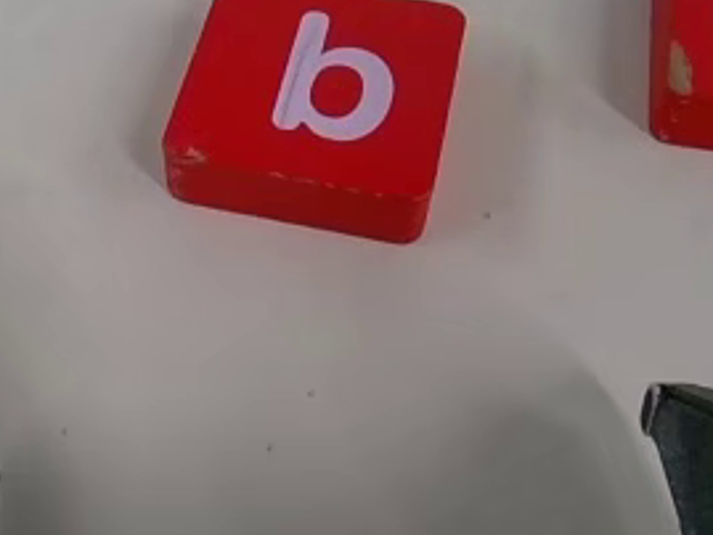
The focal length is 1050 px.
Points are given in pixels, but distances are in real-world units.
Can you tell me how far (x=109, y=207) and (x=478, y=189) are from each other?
0.146ft

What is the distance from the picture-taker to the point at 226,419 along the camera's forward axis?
113 millimetres

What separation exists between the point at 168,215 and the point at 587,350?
51 millimetres

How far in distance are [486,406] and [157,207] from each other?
1.78 inches

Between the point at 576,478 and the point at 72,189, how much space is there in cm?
6.7

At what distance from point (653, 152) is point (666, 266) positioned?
0.053 ft

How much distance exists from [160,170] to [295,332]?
27 millimetres

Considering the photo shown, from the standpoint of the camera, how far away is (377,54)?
125 mm

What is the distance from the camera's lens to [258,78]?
122 mm

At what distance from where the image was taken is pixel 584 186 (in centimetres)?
13.0

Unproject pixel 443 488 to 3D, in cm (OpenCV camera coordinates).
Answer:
(0.9, 2.3, 11.0)

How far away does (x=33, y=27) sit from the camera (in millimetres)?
139

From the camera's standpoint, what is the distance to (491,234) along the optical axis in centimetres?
12.6

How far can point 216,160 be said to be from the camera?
4.56 inches

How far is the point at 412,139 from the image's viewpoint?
0.12m

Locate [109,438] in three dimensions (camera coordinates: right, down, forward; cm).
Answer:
(-2.7, 1.8, 11.1)

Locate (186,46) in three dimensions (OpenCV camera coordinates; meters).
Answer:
(-0.022, -0.029, 0.138)

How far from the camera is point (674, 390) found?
102 mm
